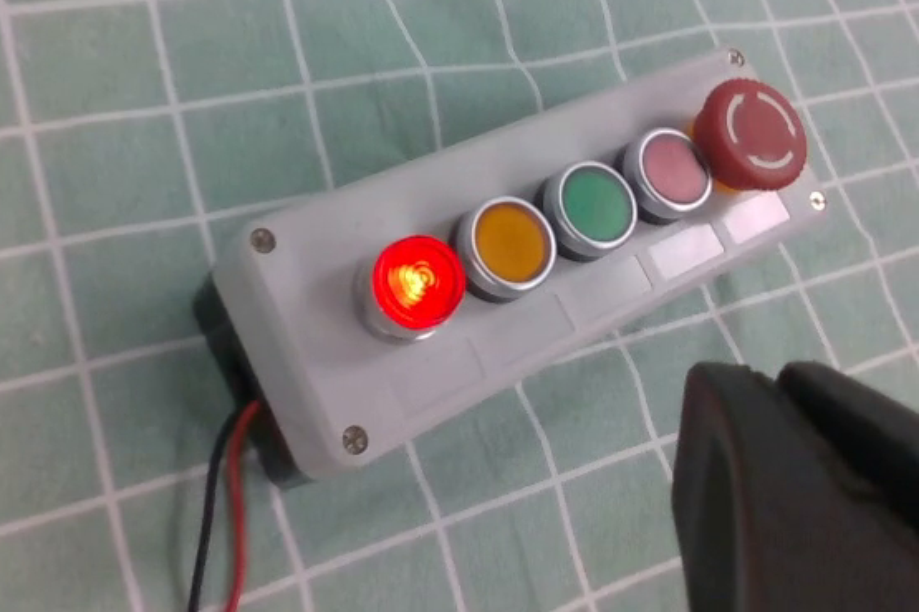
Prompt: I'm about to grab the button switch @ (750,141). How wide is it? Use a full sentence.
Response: The breadth of the button switch @ (750,141) is about 0.036 m.

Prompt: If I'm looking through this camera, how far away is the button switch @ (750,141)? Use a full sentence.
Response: Along the camera's viewing axis, the button switch @ (750,141) is 0.311 m out.

